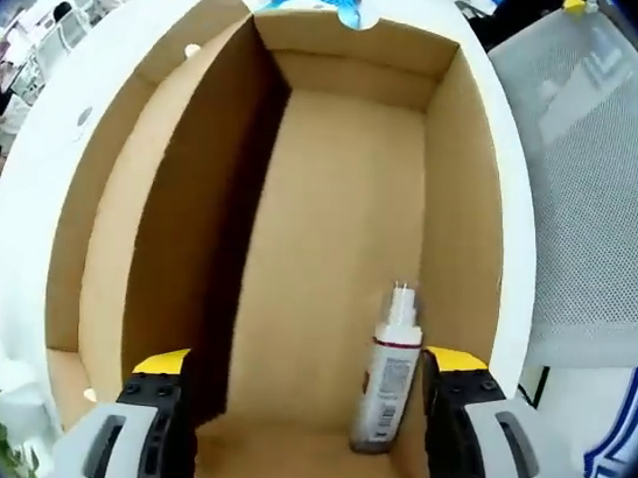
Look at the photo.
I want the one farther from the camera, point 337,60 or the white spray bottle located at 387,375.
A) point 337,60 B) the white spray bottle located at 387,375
A

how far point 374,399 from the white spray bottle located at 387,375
1.8 cm

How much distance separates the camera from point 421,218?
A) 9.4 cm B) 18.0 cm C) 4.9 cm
B

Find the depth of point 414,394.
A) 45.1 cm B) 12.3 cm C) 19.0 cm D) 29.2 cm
B

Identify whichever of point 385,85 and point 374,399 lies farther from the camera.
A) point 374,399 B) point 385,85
B

